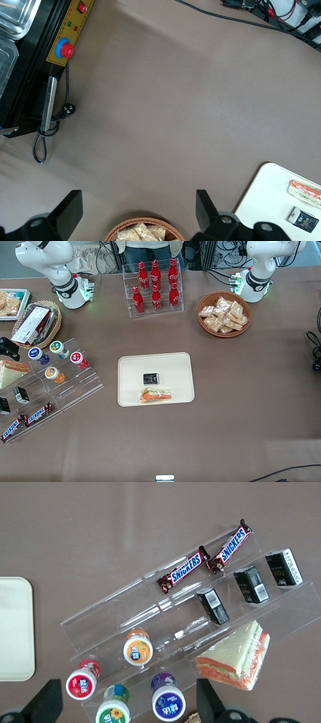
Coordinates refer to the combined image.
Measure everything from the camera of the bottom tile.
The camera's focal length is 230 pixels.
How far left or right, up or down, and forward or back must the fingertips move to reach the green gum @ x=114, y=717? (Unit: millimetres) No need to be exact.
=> 43 mm to the left, then 163 mm down, then 201 mm forward
